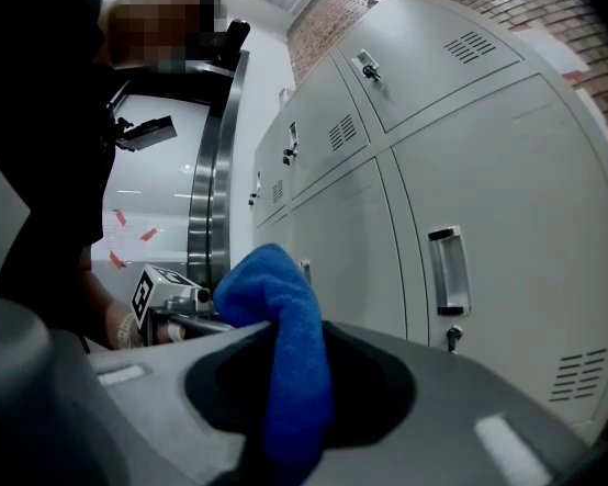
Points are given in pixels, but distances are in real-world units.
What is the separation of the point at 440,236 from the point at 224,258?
69.7 cm

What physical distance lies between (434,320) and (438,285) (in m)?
0.049

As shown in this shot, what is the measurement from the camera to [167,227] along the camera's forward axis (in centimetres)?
71.0

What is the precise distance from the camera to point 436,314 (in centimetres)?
17.6

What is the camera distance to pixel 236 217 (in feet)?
2.350

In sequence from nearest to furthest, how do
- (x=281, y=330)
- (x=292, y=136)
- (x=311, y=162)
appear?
(x=281, y=330) < (x=311, y=162) < (x=292, y=136)

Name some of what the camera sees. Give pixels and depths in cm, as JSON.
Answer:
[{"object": "blue cloth", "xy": [282, 347], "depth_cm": 8.3}]

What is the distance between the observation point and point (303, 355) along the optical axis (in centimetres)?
8.0

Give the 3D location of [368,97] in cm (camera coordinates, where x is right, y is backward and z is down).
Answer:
(13.1, -25.7, -29.5)

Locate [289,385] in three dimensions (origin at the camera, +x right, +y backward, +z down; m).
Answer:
(-0.007, -0.070, 0.073)

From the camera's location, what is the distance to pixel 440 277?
6.97 inches

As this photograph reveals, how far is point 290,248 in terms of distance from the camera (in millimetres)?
462

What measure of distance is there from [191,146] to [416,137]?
46.18 inches

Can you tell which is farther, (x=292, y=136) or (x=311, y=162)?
(x=292, y=136)

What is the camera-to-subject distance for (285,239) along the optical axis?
0.482 metres

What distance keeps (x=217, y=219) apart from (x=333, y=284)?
0.582 m

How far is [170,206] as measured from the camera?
0.733m

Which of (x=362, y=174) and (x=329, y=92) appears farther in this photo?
(x=329, y=92)
